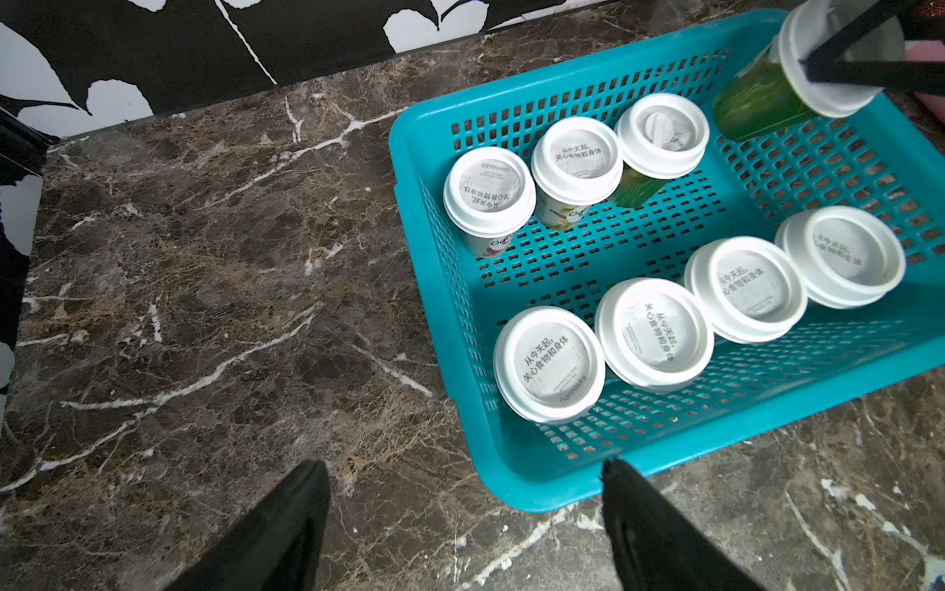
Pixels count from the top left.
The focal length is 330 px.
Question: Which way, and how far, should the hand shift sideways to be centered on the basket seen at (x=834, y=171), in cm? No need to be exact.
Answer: right: 29 cm

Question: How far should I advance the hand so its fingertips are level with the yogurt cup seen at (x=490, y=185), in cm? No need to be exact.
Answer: about 21 cm

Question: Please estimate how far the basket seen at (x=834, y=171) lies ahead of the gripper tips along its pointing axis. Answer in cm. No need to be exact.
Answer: about 21 cm

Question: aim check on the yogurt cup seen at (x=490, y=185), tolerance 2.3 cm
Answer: no

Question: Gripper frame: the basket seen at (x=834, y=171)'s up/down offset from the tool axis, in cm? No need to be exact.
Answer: up: 5 cm

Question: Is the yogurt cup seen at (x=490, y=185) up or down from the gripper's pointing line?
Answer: up

